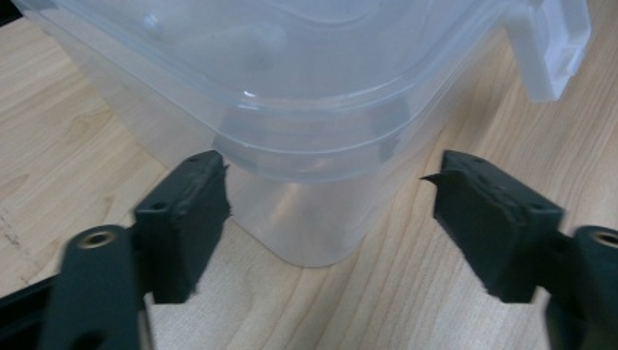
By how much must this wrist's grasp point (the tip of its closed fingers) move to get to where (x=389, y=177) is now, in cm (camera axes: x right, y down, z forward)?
(3.8, -0.1, 7.6)

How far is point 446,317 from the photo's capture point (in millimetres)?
144

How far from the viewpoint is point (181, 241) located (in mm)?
71

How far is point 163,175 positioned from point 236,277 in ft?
0.27

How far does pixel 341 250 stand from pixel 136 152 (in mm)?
144

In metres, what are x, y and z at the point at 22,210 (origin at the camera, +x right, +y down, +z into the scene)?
(-0.166, 0.020, 0.181)

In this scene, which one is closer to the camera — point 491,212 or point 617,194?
point 491,212

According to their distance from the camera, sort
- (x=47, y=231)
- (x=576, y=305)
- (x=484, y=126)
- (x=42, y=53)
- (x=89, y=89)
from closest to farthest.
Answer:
(x=576, y=305)
(x=47, y=231)
(x=484, y=126)
(x=89, y=89)
(x=42, y=53)

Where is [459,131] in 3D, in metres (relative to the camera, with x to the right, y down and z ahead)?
(0.098, -0.028, 0.206)

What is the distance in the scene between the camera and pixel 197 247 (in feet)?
0.25

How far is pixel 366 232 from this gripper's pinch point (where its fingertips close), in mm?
66

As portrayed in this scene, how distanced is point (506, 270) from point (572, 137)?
185 millimetres

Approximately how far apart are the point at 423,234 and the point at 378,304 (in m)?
0.04

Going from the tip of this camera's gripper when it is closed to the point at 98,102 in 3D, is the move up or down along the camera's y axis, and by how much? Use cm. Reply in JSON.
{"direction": "up", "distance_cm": 5.5}

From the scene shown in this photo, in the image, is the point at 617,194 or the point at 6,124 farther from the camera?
the point at 6,124

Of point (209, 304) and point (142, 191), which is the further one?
point (142, 191)

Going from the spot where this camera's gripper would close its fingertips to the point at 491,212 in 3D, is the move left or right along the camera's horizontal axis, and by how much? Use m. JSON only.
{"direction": "right", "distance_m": 0.033}

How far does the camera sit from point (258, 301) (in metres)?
0.15

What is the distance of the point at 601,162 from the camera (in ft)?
0.62

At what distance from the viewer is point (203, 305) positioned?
0.15m

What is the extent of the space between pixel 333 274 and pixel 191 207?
0.10 meters

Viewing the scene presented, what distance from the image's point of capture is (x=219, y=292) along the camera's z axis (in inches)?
6.02

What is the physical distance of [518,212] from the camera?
6.9 centimetres

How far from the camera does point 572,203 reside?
17.5cm

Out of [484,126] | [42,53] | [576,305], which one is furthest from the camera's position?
[42,53]

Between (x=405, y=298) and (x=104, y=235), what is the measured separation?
129 mm

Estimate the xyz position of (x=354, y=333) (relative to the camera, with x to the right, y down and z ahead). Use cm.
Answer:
(2.0, 7.1, 14.1)
